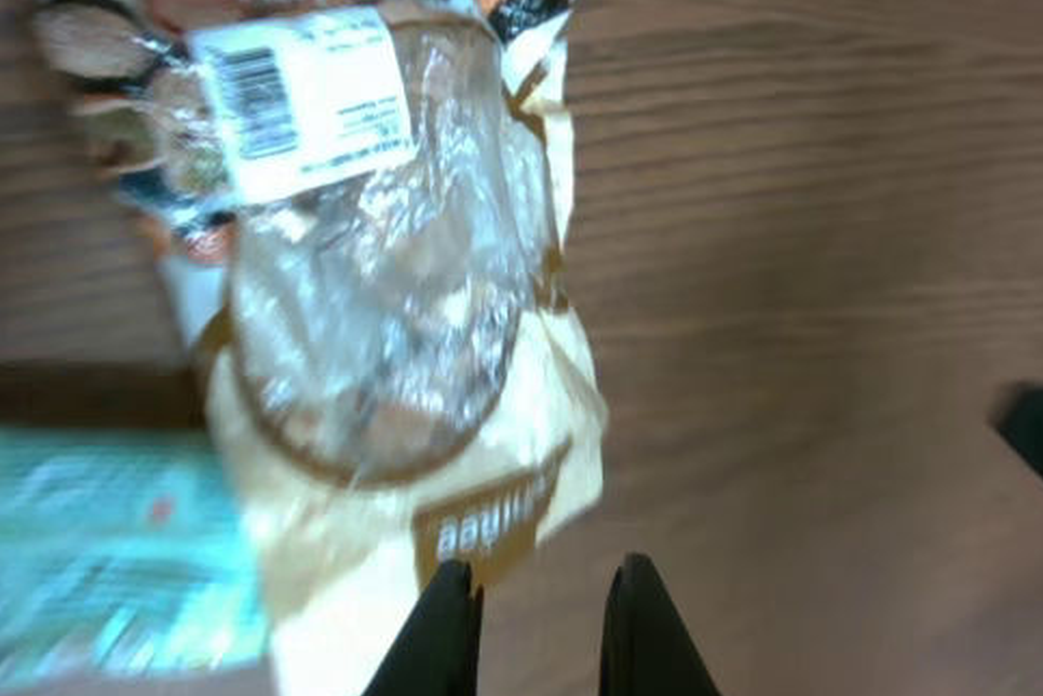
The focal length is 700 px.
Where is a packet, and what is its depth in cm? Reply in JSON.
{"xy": [337, 176], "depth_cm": 17.9}
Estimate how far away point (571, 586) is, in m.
0.31
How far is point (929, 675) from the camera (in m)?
0.51
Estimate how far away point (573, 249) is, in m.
0.27
